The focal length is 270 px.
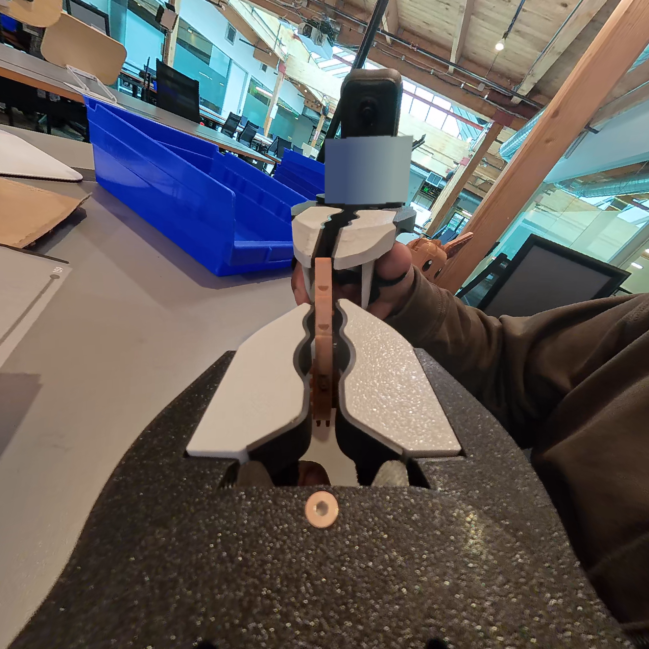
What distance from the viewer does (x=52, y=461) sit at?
0.422 feet

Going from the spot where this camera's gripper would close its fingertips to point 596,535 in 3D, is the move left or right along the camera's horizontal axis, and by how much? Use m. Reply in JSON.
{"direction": "right", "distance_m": 0.203}

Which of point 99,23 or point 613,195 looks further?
point 613,195

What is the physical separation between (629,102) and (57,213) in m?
5.90

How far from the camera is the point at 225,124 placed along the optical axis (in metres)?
4.44

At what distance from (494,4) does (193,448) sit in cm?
561.4

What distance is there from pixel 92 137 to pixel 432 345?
525 millimetres

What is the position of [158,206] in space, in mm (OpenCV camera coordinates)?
(-210, -149, 343)

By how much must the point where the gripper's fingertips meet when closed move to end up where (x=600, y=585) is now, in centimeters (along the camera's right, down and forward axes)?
(19.1, 19.0, 4.4)

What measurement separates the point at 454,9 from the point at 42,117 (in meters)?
5.10

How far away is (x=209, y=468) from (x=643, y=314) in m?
0.38

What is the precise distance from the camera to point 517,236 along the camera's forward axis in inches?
178.51

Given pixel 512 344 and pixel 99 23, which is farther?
pixel 99 23

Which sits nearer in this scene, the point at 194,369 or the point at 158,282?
the point at 194,369

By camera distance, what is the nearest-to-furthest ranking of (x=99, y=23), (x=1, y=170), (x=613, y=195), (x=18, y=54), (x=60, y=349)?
1. (x=60, y=349)
2. (x=1, y=170)
3. (x=18, y=54)
4. (x=99, y=23)
5. (x=613, y=195)

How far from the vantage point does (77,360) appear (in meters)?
0.17

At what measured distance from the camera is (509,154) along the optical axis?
4.96 meters

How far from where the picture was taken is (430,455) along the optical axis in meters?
0.06

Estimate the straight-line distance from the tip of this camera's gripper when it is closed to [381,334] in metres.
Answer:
0.05

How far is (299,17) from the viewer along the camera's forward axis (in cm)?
478.4

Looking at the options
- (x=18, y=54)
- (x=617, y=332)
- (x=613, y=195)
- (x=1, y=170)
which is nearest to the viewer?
(x=617, y=332)

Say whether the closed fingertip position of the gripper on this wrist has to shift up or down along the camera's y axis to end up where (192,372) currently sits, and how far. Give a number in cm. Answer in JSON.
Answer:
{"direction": "down", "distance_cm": 4.5}

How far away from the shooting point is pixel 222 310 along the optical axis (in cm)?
28.2

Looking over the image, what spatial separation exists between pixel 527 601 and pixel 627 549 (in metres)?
0.25

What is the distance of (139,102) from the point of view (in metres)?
2.02

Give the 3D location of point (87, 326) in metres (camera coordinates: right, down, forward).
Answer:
(-0.171, 0.001, 0.197)

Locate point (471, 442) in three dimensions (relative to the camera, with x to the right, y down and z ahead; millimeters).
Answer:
(35, 28, 65)
